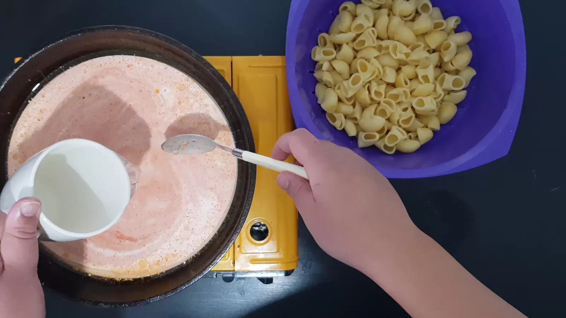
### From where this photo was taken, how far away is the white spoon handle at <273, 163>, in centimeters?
41.9 cm.

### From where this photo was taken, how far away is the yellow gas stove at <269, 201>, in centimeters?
54.3 cm.

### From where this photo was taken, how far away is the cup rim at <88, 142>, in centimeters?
42.4 cm.

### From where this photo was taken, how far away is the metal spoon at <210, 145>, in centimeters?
48.5 cm.

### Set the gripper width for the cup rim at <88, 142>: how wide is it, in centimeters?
9.0 cm.

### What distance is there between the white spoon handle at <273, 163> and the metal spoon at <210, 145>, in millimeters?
101 mm.

